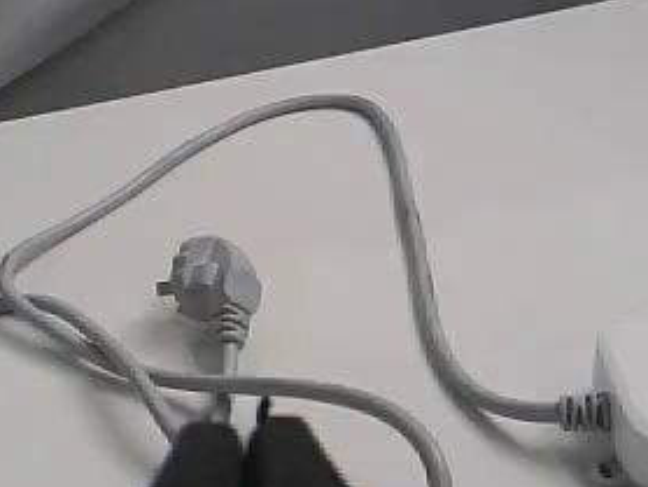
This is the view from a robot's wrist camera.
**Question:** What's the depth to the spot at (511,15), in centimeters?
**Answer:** 116.3 cm

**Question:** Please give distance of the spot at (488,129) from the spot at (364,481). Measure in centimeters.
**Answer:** 26.9 cm

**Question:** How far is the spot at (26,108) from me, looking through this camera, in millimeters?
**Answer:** 965 mm

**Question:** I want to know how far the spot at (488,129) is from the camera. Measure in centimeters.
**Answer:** 60.9 cm

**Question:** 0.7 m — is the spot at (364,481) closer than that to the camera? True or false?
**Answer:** true

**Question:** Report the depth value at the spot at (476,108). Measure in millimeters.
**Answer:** 632 mm

